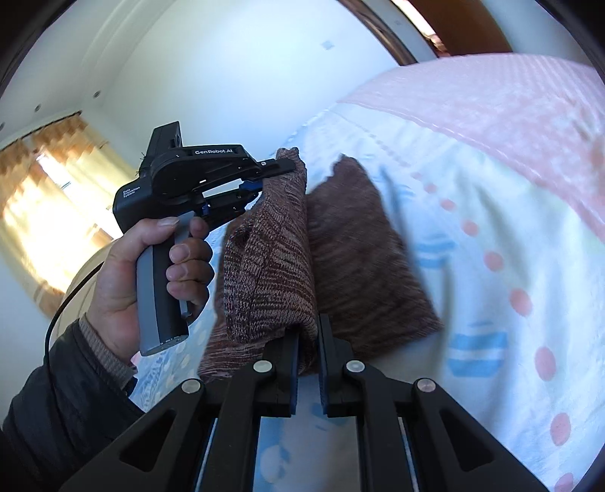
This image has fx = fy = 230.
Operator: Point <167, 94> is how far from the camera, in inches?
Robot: 62.9in
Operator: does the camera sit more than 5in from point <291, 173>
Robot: Yes
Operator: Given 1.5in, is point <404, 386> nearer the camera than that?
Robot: No
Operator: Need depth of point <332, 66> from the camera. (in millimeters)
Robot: 1544mm
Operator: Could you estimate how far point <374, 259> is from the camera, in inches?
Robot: 6.0in
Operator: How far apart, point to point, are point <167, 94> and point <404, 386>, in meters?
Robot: 2.741m
